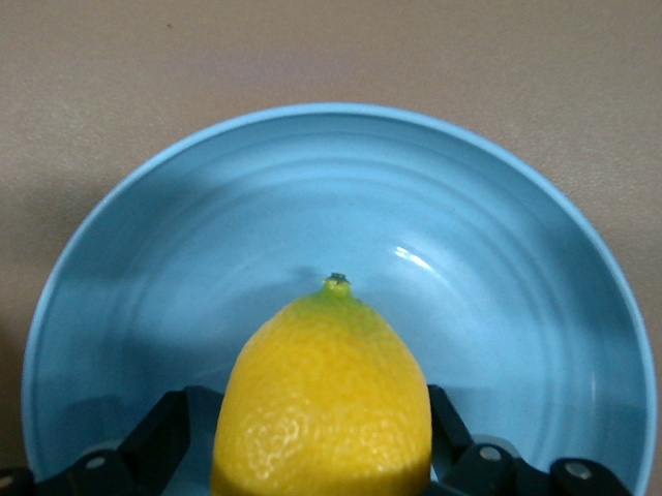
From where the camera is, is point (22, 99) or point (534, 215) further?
point (22, 99)

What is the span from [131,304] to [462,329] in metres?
0.111

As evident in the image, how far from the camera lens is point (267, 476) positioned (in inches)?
3.43

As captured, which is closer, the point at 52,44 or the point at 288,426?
the point at 288,426

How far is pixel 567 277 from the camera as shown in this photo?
0.408 ft

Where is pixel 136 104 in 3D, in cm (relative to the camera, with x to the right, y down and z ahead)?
(-7.0, -5.1, 14.0)

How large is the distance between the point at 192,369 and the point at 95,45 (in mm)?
119

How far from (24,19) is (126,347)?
12.0cm

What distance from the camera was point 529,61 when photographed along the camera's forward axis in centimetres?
13.4

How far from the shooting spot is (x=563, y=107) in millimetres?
135

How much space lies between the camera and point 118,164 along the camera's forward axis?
14.3 centimetres

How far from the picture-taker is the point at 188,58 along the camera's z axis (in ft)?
0.452

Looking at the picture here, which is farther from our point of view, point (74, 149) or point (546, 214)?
point (74, 149)

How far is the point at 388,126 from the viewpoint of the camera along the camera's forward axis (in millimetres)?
117

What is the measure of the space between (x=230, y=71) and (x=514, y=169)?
9.9cm

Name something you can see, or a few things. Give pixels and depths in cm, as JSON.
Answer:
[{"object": "dimpled lemon", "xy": [322, 394], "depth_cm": 9.2}, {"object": "blue plate", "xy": [341, 217], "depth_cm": 13.2}]

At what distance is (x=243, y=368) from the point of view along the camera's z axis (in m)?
0.104

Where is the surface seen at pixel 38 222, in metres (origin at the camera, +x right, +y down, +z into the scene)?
(-0.109, -0.010, 0.146)
